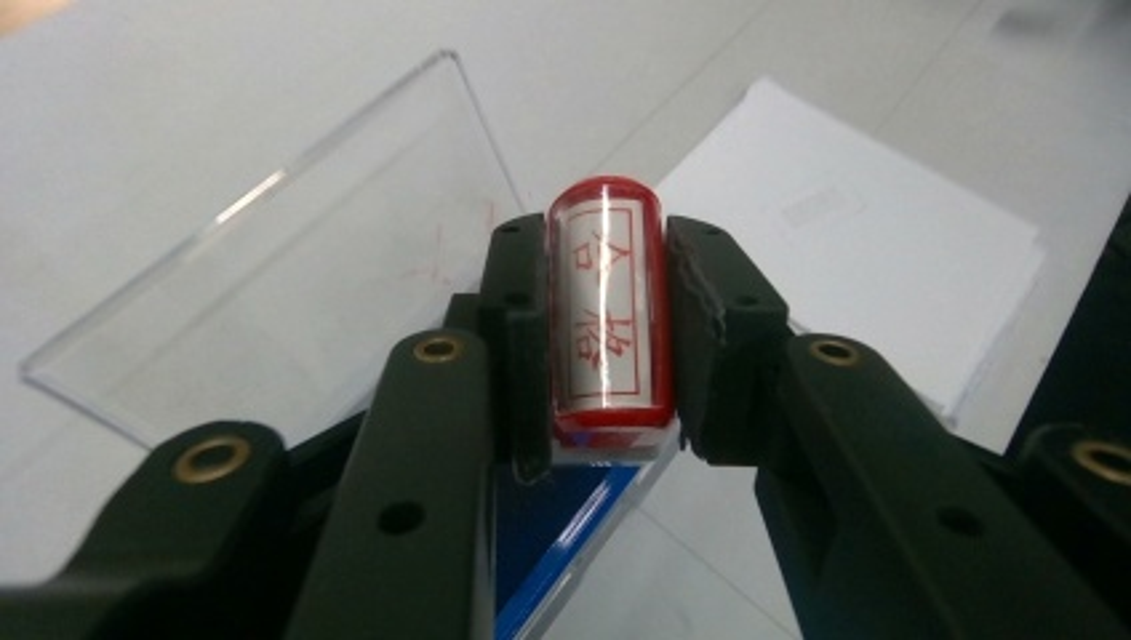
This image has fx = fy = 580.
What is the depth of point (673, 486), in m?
0.207
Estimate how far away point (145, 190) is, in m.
0.263
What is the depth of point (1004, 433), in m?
0.215
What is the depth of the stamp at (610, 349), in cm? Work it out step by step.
True size ≈ 5.3 cm
Endpoints: (604, 177), (614, 462)
Apparent size = √((614 - 604)² + (462 - 177)²) = 285 px
Distance from the camera = focal length × true size / apparent size = 580 × 5.3 / 285 = 10.8 cm
